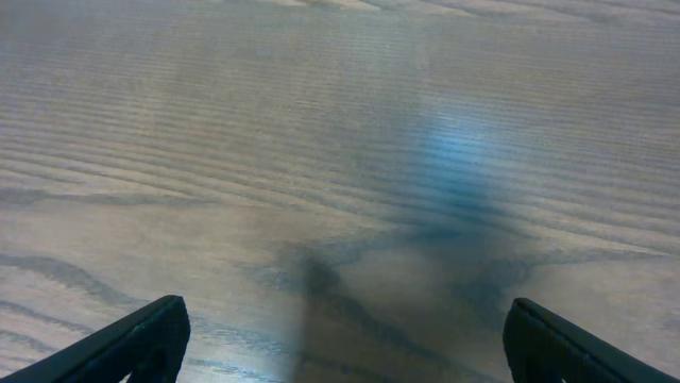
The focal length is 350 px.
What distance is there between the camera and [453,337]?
0.561 feet

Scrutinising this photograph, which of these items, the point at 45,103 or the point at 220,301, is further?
the point at 45,103

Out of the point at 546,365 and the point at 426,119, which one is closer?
the point at 546,365

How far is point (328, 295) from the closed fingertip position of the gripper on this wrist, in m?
0.090

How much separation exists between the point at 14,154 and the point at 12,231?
0.060 m

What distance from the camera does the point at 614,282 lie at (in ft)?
0.584

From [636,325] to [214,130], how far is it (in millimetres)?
264

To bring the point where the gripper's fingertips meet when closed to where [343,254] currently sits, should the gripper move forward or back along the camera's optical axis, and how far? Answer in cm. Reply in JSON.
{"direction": "forward", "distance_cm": 9.7}

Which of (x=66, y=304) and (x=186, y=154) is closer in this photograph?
(x=66, y=304)

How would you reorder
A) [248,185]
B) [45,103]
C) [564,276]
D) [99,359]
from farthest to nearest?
[45,103] > [248,185] > [564,276] > [99,359]

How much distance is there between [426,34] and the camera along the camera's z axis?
0.261m

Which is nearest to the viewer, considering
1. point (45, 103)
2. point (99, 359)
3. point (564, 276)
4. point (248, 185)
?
point (99, 359)

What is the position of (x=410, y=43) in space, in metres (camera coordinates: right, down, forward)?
(0.051, -0.112, 0.258)

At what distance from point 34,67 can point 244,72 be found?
0.171 m

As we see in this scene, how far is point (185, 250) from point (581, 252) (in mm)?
220

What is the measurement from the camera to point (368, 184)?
0.210m

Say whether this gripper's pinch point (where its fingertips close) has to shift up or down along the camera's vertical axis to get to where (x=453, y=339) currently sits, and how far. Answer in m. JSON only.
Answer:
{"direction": "down", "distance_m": 0.039}

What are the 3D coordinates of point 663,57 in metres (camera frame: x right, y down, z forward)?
(0.224, -0.094, 0.239)

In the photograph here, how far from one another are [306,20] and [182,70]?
4.09 inches

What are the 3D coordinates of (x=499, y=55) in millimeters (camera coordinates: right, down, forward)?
(114, -99, 248)

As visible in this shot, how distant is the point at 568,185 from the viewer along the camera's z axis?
20.2 cm

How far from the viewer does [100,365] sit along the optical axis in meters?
0.064

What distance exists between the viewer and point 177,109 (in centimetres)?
24.2

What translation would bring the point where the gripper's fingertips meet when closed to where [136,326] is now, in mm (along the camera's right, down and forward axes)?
(-44, -5, -21)

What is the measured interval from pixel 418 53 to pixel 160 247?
0.709 feet

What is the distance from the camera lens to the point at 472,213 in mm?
198

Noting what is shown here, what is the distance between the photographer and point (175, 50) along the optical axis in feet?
0.879
